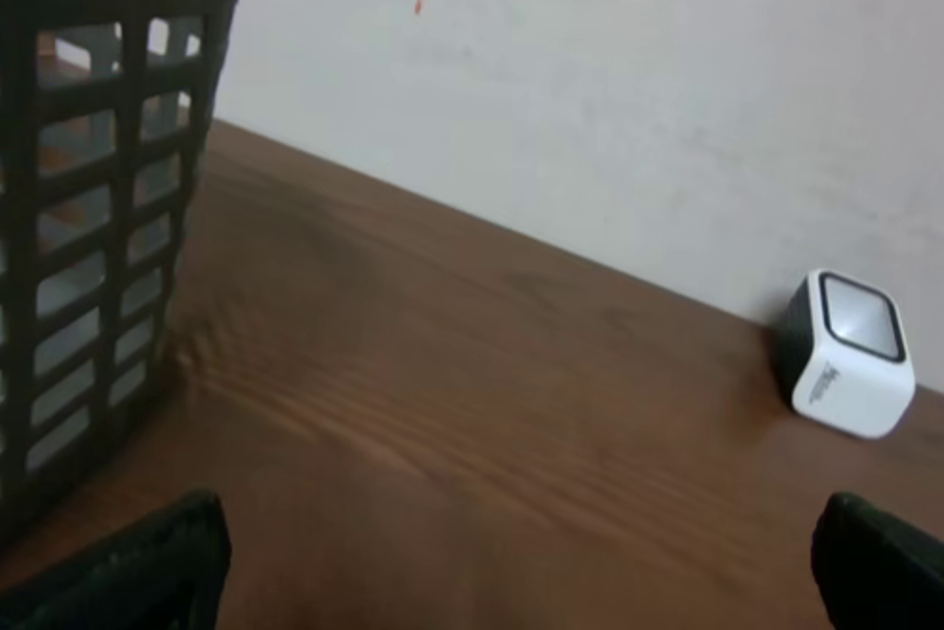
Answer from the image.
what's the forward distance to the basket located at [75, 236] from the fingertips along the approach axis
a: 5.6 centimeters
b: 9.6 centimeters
b
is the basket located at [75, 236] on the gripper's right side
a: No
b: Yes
a
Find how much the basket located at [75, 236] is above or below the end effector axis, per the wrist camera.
1.3 centimeters up
